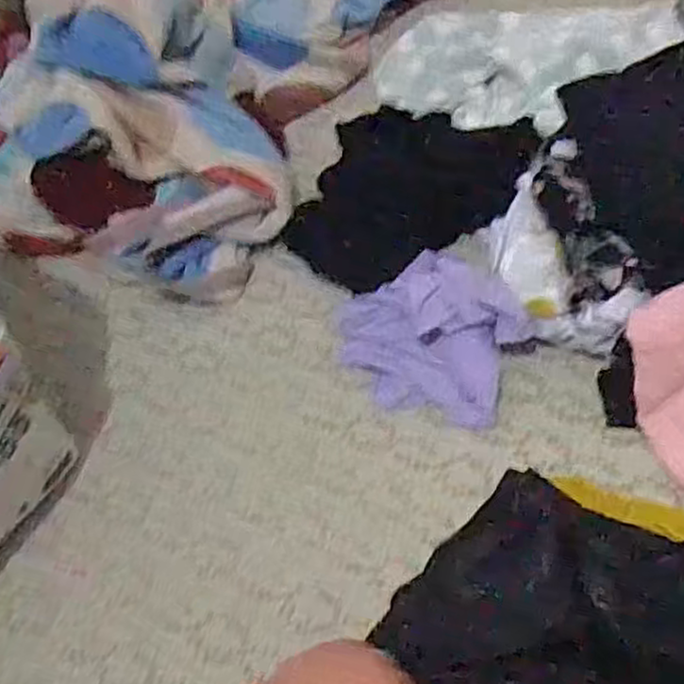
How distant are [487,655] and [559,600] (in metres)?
0.075

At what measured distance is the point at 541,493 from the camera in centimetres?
67.1

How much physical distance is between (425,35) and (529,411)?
0.603 metres

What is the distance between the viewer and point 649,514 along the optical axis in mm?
640

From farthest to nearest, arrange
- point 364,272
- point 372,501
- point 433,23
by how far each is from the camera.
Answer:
point 433,23, point 364,272, point 372,501

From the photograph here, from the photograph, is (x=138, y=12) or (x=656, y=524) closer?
(x=656, y=524)

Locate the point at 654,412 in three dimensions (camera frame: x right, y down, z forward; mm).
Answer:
(289, 66, 673)

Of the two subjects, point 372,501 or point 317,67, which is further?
point 317,67

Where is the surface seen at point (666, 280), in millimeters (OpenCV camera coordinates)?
(308, -58, 687)

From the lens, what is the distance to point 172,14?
925 millimetres

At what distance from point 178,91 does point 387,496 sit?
547 millimetres

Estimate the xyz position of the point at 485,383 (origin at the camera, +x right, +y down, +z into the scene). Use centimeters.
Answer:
(14.2, 4.1, 73.0)

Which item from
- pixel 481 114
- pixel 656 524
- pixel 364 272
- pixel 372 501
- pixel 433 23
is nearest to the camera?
pixel 656 524

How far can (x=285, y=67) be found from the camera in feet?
3.377

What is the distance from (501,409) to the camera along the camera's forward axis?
0.725 metres

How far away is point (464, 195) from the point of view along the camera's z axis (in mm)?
851

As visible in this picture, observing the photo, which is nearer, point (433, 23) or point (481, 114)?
point (481, 114)

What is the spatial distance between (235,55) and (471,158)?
355mm

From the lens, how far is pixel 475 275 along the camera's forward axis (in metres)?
0.759

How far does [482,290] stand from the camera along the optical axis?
0.750 meters

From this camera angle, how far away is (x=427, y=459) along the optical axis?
71.3 centimetres

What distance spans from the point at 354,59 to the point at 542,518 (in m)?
0.725

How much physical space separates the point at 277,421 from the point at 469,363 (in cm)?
20.4
